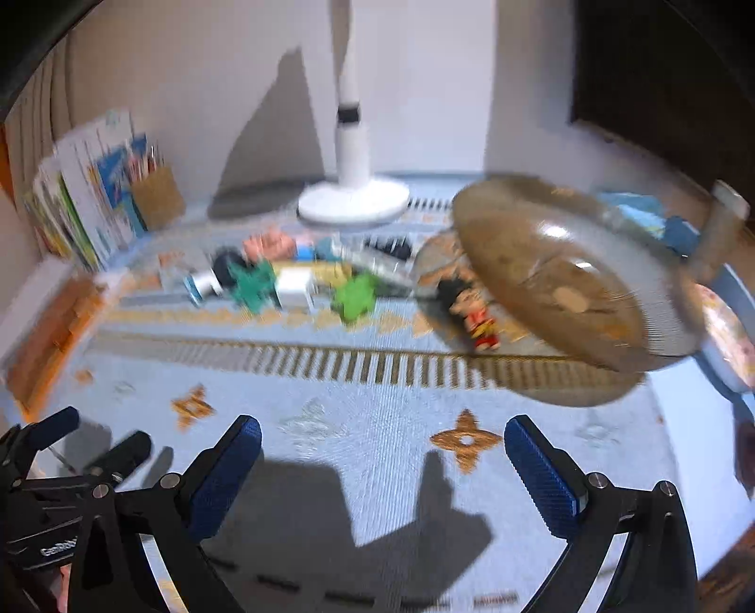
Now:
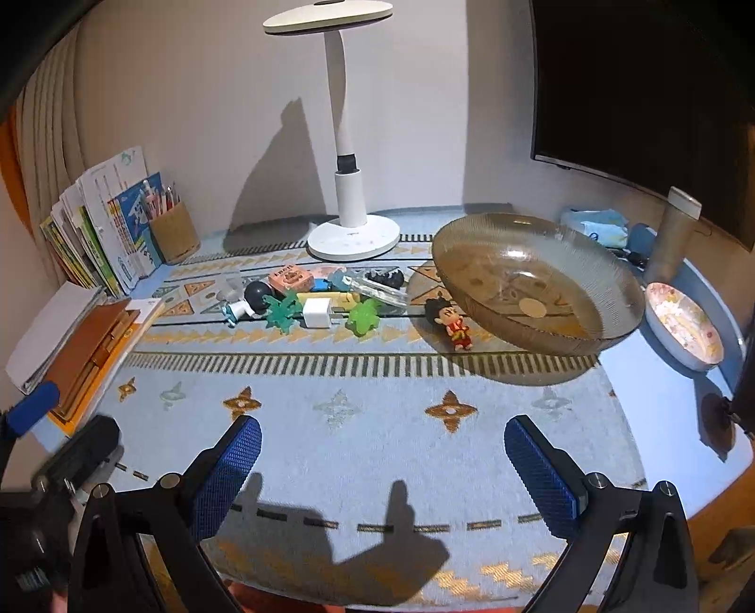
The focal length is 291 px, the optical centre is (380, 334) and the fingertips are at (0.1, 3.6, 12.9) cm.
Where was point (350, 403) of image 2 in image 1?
[326, 419]
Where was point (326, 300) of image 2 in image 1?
[306, 271]
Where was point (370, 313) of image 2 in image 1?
[364, 293]
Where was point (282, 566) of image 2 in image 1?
out of view
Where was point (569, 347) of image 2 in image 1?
[616, 355]
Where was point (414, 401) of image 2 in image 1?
[415, 423]
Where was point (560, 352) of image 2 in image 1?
[606, 361]
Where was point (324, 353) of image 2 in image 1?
[299, 345]
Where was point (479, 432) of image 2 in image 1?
[504, 474]
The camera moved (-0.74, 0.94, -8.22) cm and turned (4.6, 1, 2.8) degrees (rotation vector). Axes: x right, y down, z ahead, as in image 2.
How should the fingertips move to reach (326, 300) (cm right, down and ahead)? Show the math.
In image 1: (306, 271)
Lens distortion: small
Without the rotation = (306, 271) rotated by (-4.6, -1, -2.8) degrees = (299, 299)
Parallax in x = 299 - 326 = -27 px
Pixels from centre = 299 - 380 = -81 px
Depth = (focal length * move right - pixels from centre * move ahead) / parallax = (291 * (-0.74) - (-81) * (-8.22)) / (-27) = (-215.34 - 665.82) / (-27) = -881.16 / (-27) = 32.6 cm
Right of the camera ≈ -6.2 cm
Down from the camera ≈ -3.9 cm
From the fingertips = (right, down, depth) - fingertips = (-6.2, -3.9, 32.6) - (0.1, 3.6, 12.9) = (-6.3, -7.5, 19.7) cm
If I closed now, would that point be between the fingertips? no
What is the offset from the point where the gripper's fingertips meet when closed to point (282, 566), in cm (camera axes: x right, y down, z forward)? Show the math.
In image 1: out of view, so can't triangulate
Depth by eye ≈ 15.3 cm
Right of the camera ≈ -7.2 cm
Down from the camera ≈ 16.9 cm
From the fingertips = (right, down, depth) - fingertips = (-7.2, 16.9, 15.3) - (0.1, 3.6, 12.9) = (-7.3, 13.3, 2.4) cm
If I closed now, would that point be between the fingertips? no
